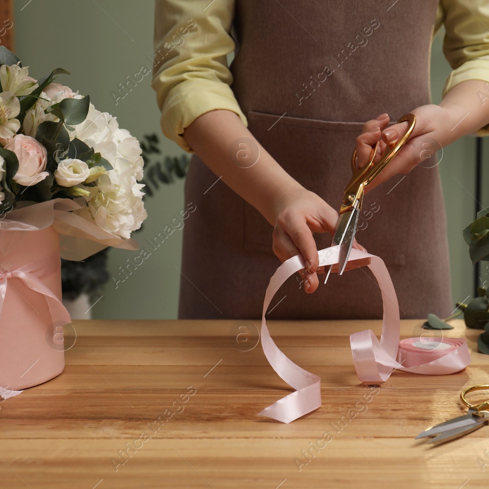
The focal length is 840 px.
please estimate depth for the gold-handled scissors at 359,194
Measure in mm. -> The depth is 852 mm.
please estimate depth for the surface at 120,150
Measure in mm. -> The depth is 842 mm.
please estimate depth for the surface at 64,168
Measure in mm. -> The depth is 790 mm.
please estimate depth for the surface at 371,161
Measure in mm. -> The depth is 889 mm.
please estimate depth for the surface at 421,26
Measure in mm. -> The depth is 1204 mm.
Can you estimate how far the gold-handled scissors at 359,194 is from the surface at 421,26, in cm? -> Just about 44.8 cm.
